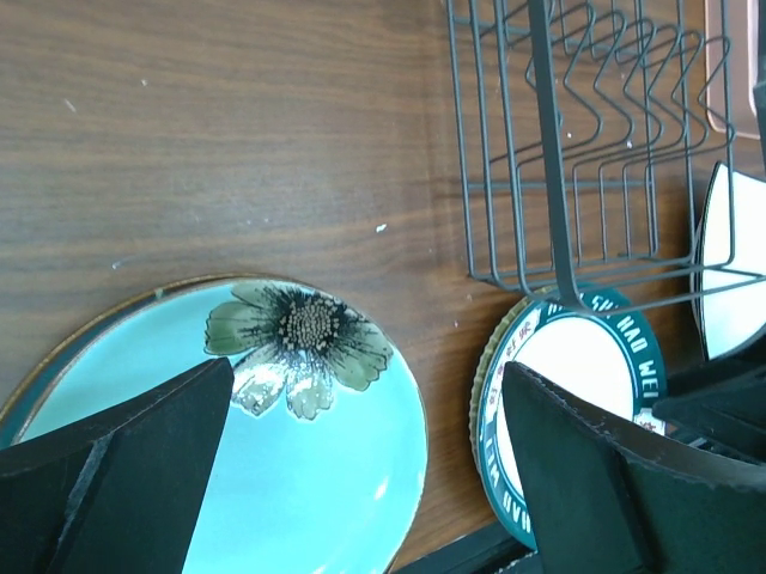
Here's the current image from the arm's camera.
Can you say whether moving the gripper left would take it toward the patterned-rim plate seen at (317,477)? yes
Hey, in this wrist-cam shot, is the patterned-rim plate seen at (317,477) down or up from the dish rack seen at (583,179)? down
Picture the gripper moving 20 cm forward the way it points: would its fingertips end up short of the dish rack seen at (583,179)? yes
